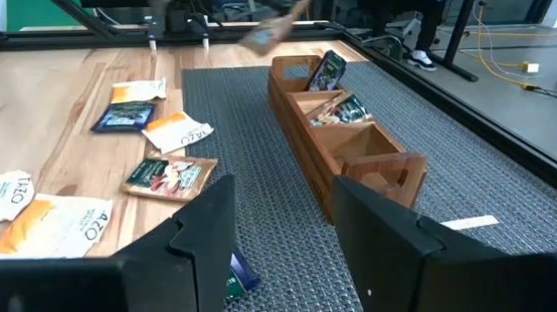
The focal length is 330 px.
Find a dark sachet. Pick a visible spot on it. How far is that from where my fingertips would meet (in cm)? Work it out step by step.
Where the fingertips would meet: pixel (288, 187), depth ≈ 10.9 cm
Dark sachet: pixel (126, 116), depth ≈ 41.5 cm
Forward = object depth - fingertip depth = 41.5 - 10.9 = 30.6 cm
Right of the fingertips ≈ -17.8 cm
Down from the fingertips ≈ -3.9 cm
Total distance = √(forward² + right² + down²) = √(30.6² + (-17.8)² + (-3.9)²) = 35.6 cm
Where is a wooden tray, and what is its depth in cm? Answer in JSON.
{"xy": [389, 171], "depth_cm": 25.9}
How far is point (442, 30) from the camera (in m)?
3.60
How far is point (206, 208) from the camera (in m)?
0.08
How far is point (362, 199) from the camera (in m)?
0.08
